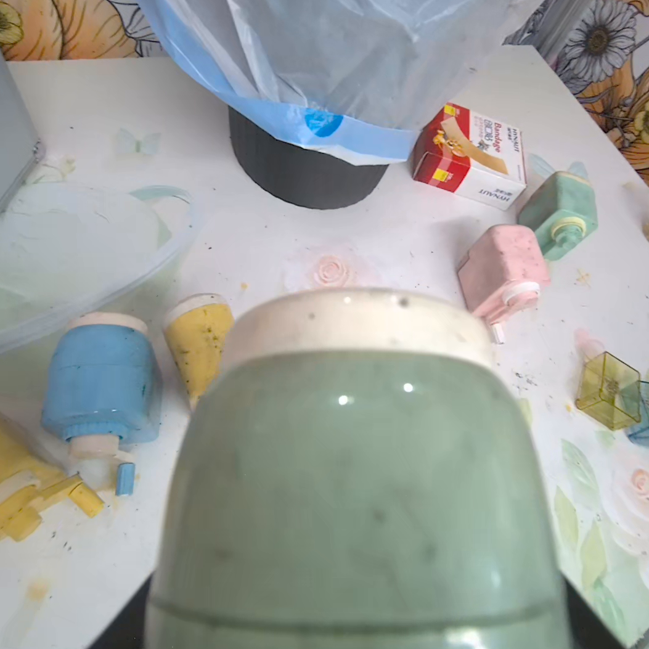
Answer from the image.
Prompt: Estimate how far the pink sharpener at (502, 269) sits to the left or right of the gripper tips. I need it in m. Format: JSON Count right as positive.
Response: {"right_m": 0.137}

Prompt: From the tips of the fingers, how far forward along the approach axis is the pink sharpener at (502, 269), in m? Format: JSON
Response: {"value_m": 0.303}

